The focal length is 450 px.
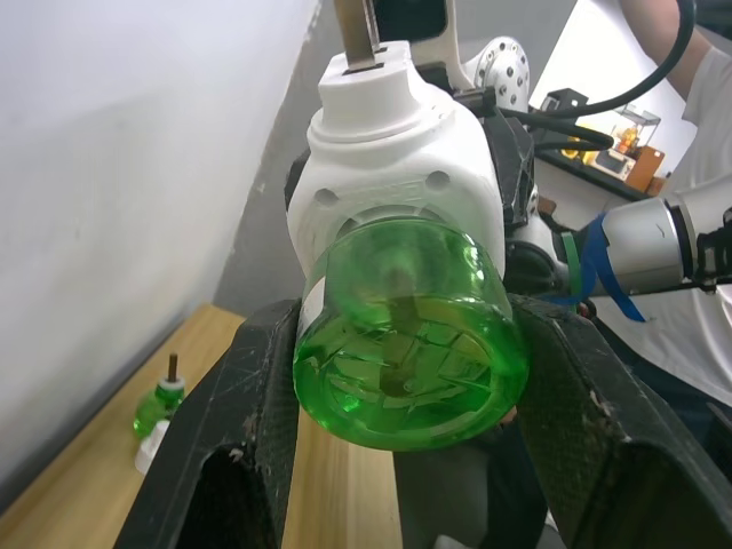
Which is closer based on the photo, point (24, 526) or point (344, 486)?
point (24, 526)

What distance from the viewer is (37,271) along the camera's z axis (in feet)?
0.773

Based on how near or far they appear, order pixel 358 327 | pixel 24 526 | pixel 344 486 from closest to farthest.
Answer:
pixel 358 327, pixel 24 526, pixel 344 486

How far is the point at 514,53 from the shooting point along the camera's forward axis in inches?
10.71

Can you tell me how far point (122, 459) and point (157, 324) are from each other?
176mm

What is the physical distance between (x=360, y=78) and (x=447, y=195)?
0.030 metres

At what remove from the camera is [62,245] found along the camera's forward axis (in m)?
0.246

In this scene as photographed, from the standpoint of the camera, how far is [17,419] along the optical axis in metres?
0.285

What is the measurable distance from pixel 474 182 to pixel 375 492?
0.331m

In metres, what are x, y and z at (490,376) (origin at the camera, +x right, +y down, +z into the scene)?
(0.022, 0.019, 0.080)

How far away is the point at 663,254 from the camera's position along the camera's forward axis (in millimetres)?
254

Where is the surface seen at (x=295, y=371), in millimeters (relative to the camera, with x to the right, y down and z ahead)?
(-12, 18, 81)

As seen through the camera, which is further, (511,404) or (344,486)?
(344,486)

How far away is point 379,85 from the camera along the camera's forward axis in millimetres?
91

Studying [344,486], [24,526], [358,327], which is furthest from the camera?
[344,486]

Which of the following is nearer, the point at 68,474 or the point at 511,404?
the point at 511,404

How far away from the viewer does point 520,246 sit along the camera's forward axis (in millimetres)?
246

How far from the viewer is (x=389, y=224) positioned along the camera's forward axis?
3.37 inches

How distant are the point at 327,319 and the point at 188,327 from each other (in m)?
0.424

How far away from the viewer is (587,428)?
0.062 meters

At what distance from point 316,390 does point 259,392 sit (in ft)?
0.064

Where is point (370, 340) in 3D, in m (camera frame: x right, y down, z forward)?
(0.001, 0.012, 0.078)

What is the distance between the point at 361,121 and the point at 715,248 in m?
0.242
